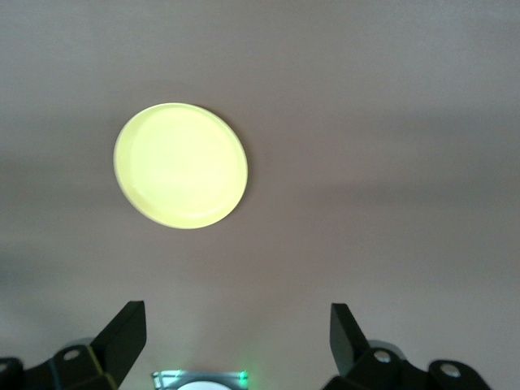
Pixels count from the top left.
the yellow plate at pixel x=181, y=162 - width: 18.5 cm
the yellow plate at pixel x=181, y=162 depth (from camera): 44.8 cm
